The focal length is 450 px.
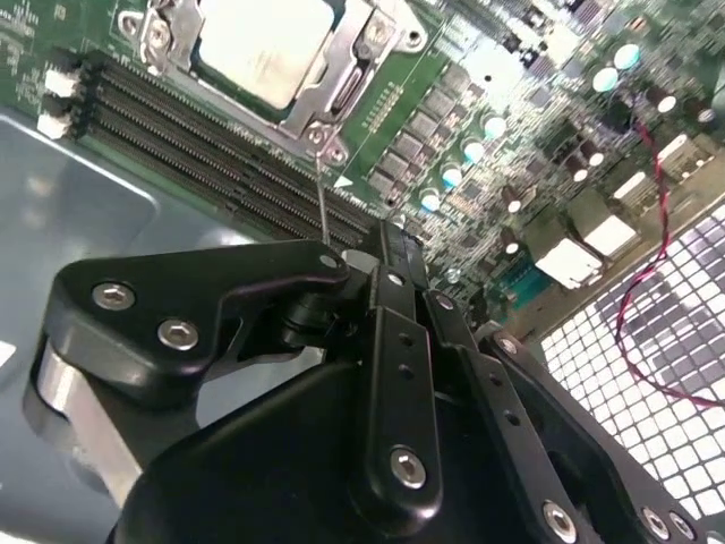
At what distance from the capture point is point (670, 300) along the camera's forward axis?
0.16 m

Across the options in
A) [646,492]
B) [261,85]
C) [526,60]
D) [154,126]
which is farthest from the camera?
[154,126]

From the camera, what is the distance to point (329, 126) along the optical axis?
0.614ft

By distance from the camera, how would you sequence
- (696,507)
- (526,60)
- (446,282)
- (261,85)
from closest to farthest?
1. (696,507)
2. (526,60)
3. (261,85)
4. (446,282)

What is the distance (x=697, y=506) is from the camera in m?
0.12

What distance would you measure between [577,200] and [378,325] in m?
0.14

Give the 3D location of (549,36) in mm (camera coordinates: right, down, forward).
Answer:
(64, -78, 150)

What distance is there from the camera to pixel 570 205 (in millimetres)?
200

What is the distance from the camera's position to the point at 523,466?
0.07 meters

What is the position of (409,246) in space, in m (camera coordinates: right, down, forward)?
(0.016, -0.007, 0.152)

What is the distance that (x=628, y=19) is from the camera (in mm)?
159

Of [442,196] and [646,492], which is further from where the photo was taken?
[442,196]

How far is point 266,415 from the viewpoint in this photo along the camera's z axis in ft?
0.23

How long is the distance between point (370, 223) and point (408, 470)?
0.527 feet

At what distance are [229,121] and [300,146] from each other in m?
0.03

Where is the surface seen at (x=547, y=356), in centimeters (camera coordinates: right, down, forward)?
(8.2, 3.8, 19.5)

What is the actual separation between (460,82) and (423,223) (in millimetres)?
69

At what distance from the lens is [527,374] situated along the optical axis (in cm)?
11.1

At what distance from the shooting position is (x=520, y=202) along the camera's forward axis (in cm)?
20.1

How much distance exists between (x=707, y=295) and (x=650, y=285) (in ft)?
0.07

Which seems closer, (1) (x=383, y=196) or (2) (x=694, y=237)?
(2) (x=694, y=237)

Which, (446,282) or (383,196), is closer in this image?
(383,196)

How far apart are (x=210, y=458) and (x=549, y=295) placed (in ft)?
0.61
